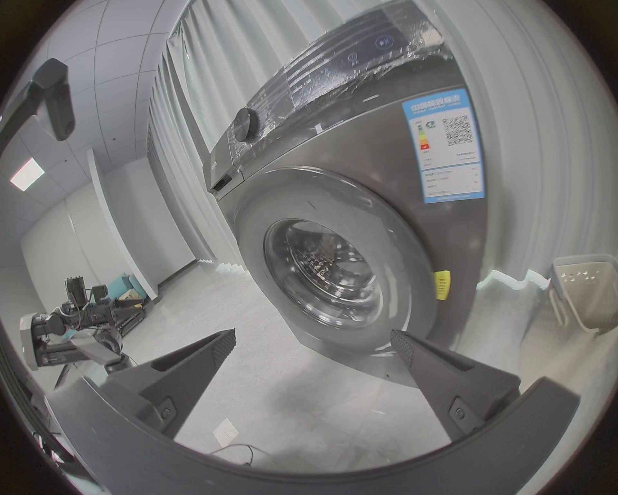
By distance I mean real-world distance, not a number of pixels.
The segment joining the spot at 183,121 and the spot at 276,176 has a length of 158.6 cm.
The depth gap between the spot at 345,114 and the farther spot at 215,261 is 215.5 cm.
Measured point to point, the spot at 345,114 and the spot at 215,261 are 262.5 cm apart.
The depth offset of the spot at 193,288 relative to the spot at 276,176 is 183.9 cm.
The spot at 183,121 appears at a camera distance of 100.4 cm.
In this image, the depth of the spot at 173,150 is roughly 135.4 cm.
